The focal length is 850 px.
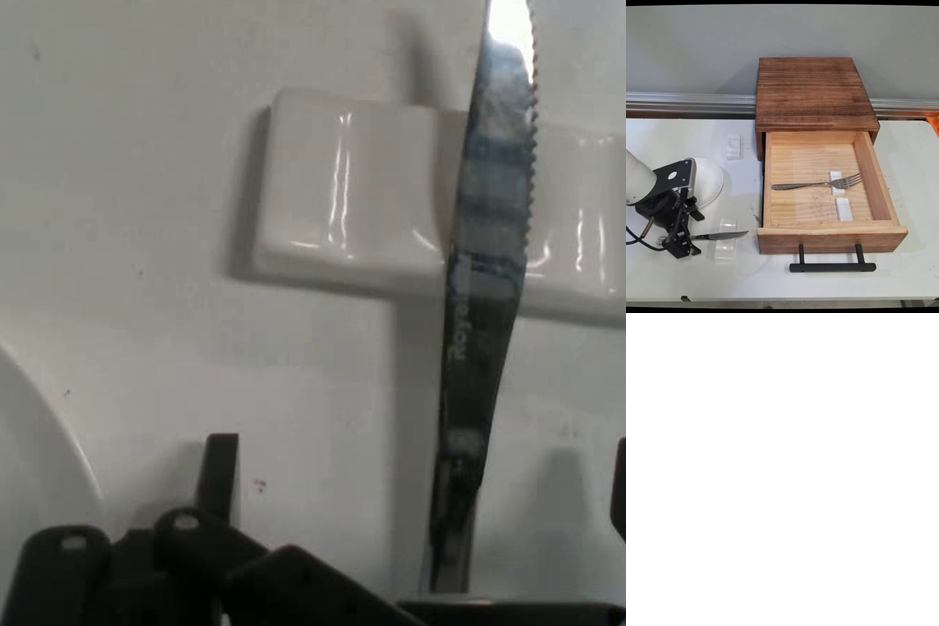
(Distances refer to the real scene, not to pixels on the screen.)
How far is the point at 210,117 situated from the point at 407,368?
75mm

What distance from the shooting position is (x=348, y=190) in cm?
19.2

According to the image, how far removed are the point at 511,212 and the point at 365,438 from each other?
2.37 inches

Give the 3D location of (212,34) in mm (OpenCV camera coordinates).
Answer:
(-24, -67, 204)

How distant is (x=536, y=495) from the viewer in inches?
7.97

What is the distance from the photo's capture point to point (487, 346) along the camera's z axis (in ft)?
0.625

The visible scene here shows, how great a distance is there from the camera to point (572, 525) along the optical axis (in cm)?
20.3

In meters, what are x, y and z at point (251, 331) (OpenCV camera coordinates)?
(-0.014, 0.004, 0.198)

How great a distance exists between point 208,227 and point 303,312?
0.030m

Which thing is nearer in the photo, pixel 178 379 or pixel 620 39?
pixel 178 379

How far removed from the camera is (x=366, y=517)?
0.195m

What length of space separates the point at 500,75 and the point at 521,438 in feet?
0.271

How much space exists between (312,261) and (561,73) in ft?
0.268

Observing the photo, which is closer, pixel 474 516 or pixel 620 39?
pixel 474 516

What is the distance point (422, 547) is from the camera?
0.196 meters

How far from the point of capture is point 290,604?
104mm

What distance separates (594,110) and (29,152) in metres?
0.137

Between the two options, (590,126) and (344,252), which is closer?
(344,252)

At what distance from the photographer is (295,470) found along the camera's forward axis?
7.66 inches

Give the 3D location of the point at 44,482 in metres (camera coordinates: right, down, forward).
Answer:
(-0.055, 0.035, 0.173)

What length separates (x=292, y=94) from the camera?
0.194 metres
